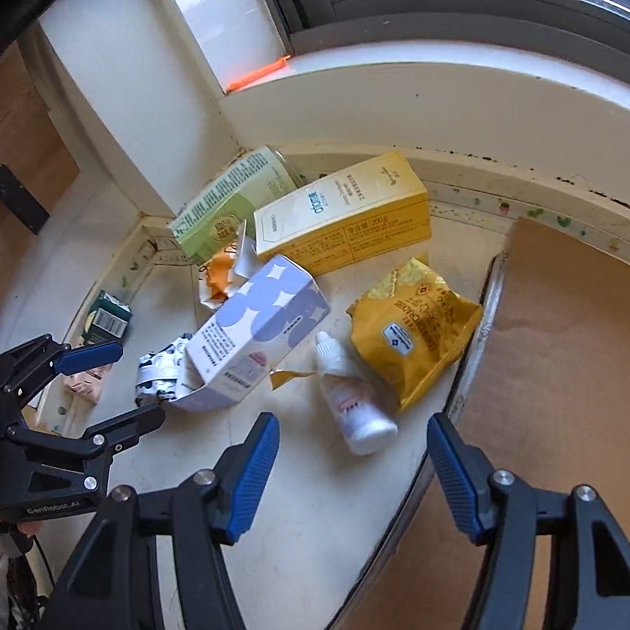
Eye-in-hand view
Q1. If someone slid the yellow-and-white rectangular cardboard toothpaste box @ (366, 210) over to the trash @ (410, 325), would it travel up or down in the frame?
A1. Down.

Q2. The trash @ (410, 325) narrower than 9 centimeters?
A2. Yes.

